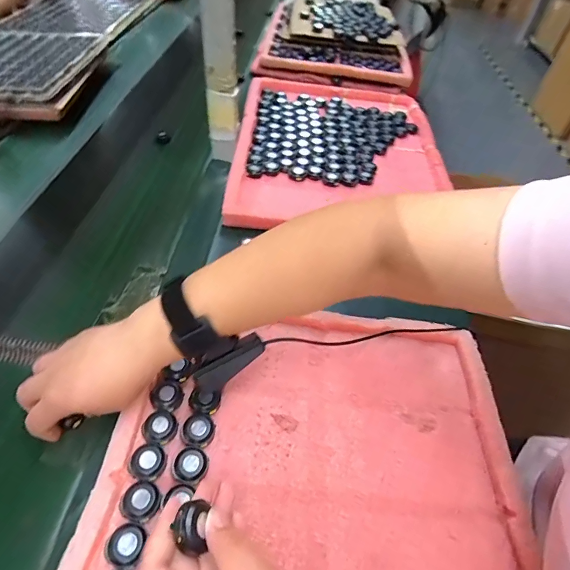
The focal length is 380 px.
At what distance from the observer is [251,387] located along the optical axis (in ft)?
1.323

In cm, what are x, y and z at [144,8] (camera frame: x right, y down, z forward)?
(-55.8, -109.5, 152.2)

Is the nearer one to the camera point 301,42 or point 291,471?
point 291,471

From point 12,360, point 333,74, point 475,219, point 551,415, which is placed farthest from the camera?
point 333,74

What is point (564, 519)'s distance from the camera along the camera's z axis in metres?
0.268

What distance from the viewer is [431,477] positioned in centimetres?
36.2

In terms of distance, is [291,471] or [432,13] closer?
[291,471]

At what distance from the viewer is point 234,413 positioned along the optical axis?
0.381 meters

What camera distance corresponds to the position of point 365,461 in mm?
365

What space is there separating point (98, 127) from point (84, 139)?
2.06 inches

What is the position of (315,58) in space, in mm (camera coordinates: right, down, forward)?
(78, -579, 985)

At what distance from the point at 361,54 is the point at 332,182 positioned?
0.567 metres

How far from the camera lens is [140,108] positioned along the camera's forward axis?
3.344 feet

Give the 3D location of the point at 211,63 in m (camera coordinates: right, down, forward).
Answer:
(-0.111, -0.336, 0.584)

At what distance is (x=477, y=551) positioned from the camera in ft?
1.065

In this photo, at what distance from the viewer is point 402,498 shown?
0.347m

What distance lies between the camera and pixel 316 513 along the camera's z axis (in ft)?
1.085

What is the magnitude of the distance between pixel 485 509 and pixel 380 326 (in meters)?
0.199

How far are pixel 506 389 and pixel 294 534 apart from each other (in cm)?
69.9

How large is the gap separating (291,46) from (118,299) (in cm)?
84.8

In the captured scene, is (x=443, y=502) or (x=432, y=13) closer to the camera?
(x=443, y=502)

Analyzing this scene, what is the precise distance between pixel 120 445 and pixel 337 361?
23.2 cm

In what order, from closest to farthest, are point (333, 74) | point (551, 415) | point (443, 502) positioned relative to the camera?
point (443, 502)
point (551, 415)
point (333, 74)
